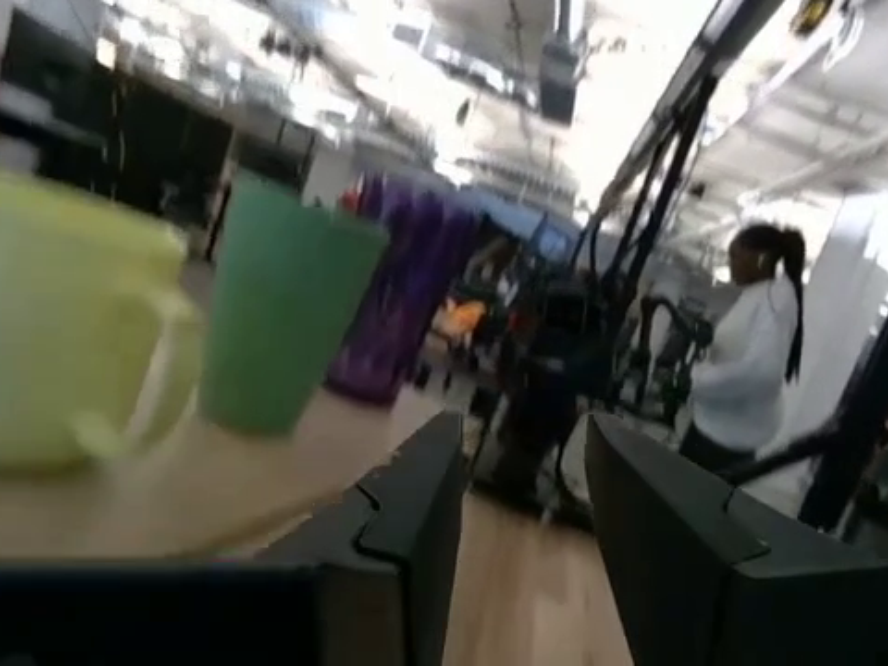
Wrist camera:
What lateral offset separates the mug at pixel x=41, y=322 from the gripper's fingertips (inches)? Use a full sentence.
The left/right displacement of the mug at pixel x=41, y=322 relative to the tool tip is 5.8 inches to the left.

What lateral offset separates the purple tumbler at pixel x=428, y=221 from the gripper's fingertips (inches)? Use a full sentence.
The left/right displacement of the purple tumbler at pixel x=428, y=221 relative to the tool tip is 1.9 inches to the left.

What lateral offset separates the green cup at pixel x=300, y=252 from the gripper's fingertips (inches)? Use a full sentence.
The left/right displacement of the green cup at pixel x=300, y=252 relative to the tool tip is 3.8 inches to the left.

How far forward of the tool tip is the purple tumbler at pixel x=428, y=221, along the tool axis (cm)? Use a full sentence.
To be level with the purple tumbler at pixel x=428, y=221, the gripper must still advance 33.1 centimeters.

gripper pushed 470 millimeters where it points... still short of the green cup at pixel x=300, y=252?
no

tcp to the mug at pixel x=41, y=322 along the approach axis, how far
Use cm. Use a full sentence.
The approach-axis offset between the TCP and the mug at pixel x=41, y=322 is 8.0 centimeters.

